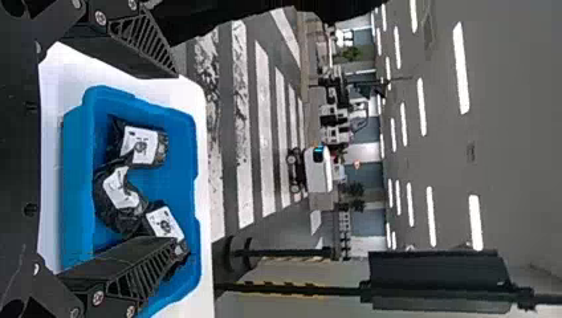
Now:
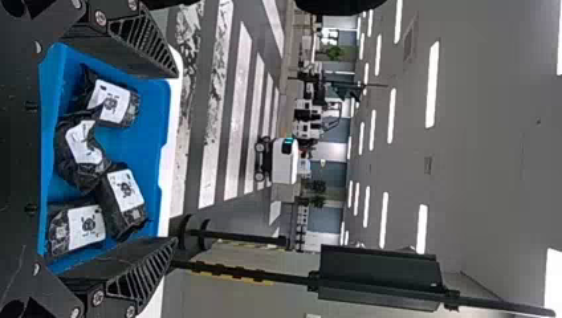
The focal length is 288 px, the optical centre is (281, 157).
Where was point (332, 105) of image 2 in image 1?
[357, 106]
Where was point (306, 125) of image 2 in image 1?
[334, 129]
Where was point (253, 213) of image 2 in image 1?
[294, 226]
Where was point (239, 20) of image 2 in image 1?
[253, 40]
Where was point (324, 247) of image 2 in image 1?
[371, 253]
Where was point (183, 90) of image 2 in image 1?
[209, 117]
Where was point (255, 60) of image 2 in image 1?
[274, 75]
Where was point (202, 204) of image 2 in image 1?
[242, 224]
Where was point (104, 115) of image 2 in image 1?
[136, 159]
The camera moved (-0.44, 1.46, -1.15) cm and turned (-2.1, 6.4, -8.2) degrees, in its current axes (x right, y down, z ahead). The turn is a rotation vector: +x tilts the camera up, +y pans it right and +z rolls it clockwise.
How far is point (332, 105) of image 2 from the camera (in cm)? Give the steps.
Match in image 1: (357, 106)
Lens distortion: small
Without the rotation = (357, 106) rotated by (2.1, -6.4, 8.2) degrees = (331, 105)
Shift in x = 331 - 332 = -1 px, too small to triangulate
Depth ≈ 1009.6 cm
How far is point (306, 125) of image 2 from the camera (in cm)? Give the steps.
Match in image 1: (334, 129)
Lens distortion: small
Without the rotation = (334, 129) rotated by (2.1, -6.4, 8.2) degrees = (306, 124)
Shift in y = 124 - 125 = -1 px, too small to triangulate
Depth ≈ 930.8 cm
